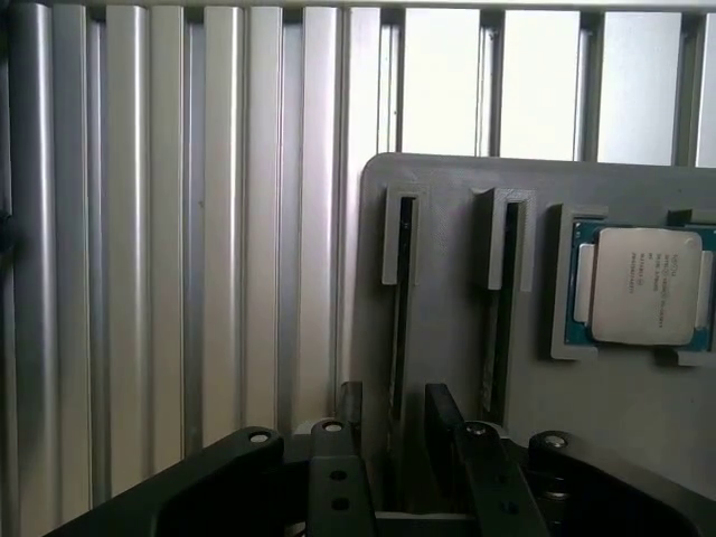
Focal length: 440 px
Does the processor chip stretch wider than 5 centimetres?
(A) No
(B) Yes
A
